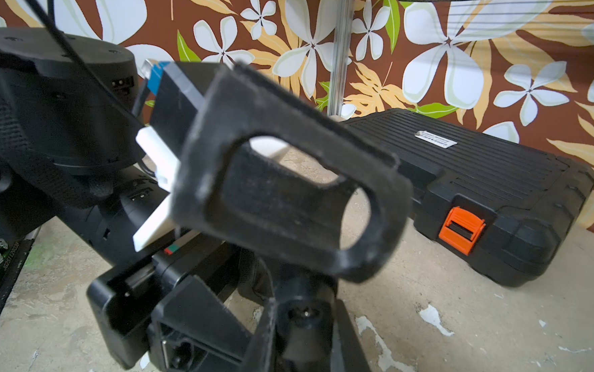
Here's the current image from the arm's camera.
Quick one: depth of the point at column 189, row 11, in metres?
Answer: About 0.495 metres
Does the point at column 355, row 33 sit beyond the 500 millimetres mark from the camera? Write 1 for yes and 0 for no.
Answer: 1
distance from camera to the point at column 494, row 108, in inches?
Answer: About 17.3 inches
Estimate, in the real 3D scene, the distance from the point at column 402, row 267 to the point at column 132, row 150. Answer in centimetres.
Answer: About 29.6 centimetres
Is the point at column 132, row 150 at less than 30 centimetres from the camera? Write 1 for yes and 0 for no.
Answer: 1
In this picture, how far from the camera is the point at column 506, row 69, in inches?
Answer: About 16.1 inches
